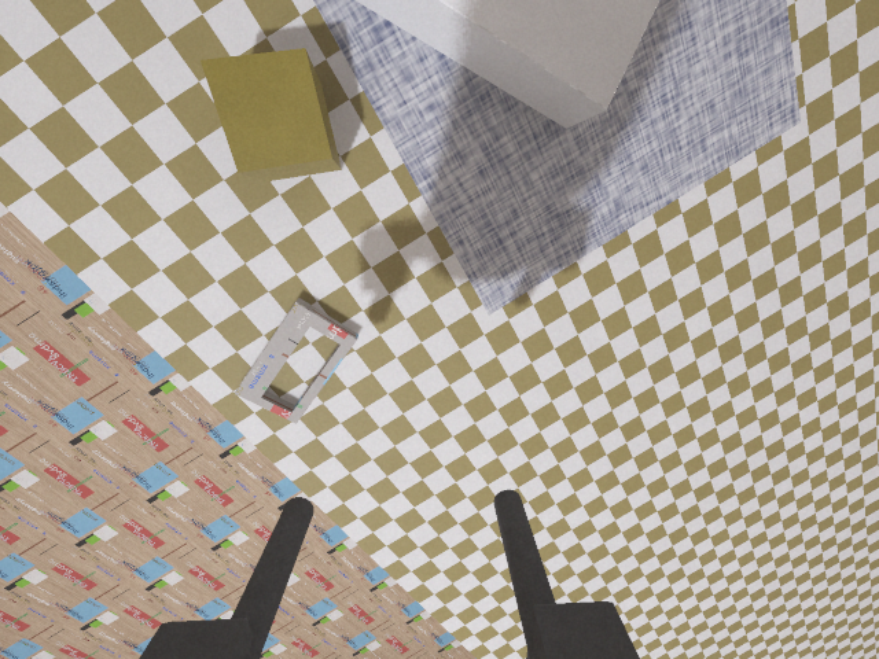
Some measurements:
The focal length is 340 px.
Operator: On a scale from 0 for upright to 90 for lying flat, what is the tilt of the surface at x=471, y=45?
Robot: 0°
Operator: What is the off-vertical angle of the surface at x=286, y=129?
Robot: 90°
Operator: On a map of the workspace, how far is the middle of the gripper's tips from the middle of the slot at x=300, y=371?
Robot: 5.5 cm
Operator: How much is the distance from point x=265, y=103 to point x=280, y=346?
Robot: 11.2 cm
